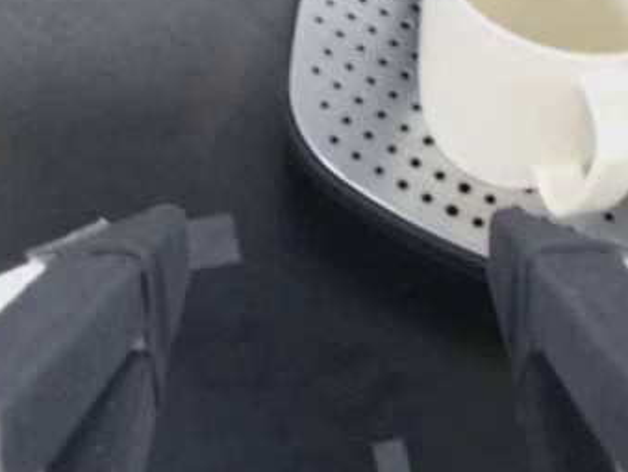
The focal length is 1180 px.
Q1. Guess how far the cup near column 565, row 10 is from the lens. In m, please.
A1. 0.389 m, roughly.

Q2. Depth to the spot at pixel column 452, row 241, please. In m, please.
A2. Roughly 0.374 m from the viewpoint.

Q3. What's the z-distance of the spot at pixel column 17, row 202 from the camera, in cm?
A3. 40.8 cm.

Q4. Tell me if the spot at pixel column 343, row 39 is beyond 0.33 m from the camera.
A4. Yes

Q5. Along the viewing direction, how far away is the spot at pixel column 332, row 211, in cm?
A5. About 41.3 cm.

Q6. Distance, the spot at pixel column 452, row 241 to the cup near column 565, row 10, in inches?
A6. 3.4 in or so.

